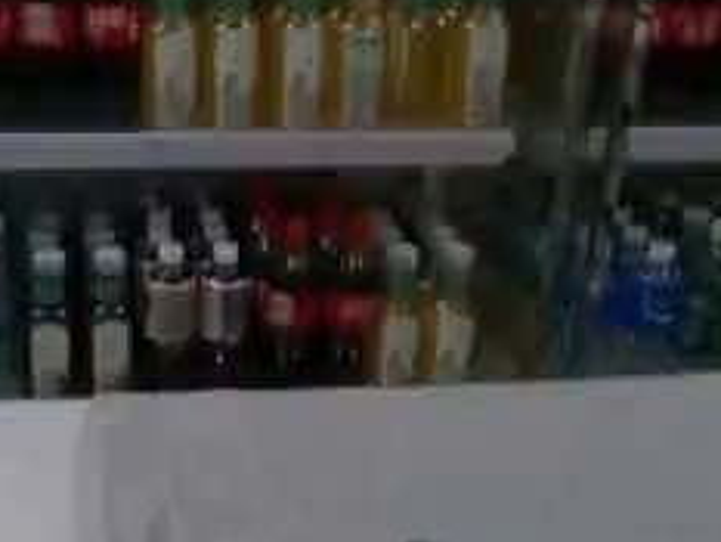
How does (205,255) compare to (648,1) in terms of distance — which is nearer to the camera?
(648,1)

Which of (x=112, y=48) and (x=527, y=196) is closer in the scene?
(x=112, y=48)

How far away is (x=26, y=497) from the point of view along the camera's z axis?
361 mm

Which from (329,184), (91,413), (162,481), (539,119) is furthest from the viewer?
(329,184)

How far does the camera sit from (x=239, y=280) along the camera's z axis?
1239 mm

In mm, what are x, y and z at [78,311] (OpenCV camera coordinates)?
(-350, 49, 1233)

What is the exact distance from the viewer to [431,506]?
1.279ft

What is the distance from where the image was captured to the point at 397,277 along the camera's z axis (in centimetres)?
129.3

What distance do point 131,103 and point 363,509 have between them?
869mm

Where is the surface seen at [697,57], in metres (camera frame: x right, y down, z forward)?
(0.389, -0.253, 1.337)

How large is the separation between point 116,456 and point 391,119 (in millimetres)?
895

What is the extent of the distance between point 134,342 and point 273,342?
0.574 feet

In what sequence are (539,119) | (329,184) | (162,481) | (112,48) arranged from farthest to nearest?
(329,184) → (539,119) → (112,48) → (162,481)

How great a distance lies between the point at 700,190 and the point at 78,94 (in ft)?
2.94

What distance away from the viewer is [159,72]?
113.6 cm

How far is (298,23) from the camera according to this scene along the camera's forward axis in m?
1.17

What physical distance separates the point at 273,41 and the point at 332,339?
374 mm

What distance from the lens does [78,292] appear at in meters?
1.23

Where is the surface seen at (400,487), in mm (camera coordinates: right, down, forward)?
(14, 83, 401)

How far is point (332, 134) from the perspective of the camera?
1199 mm

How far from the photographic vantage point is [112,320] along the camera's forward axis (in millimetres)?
1209

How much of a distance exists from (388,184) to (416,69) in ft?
0.86

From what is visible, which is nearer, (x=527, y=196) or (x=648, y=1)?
(x=648, y=1)
